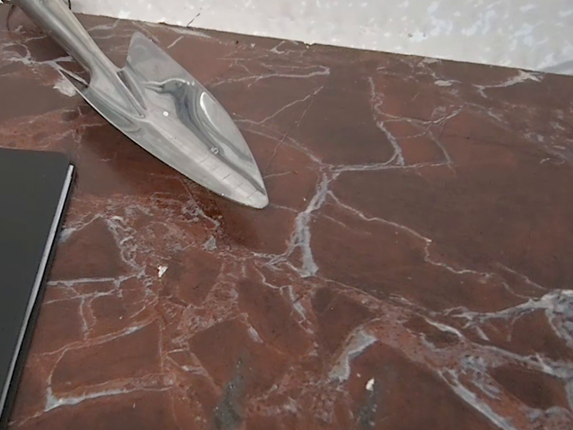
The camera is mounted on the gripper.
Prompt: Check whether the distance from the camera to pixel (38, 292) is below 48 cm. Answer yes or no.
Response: Yes

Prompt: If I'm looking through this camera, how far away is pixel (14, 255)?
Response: 21.6 cm

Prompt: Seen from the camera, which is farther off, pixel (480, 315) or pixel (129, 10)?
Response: Pixel (129, 10)

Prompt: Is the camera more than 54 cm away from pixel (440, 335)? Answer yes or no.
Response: No

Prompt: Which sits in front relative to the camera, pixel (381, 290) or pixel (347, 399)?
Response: Pixel (347, 399)

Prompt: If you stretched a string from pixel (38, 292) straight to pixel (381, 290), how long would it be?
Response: 15.9 cm

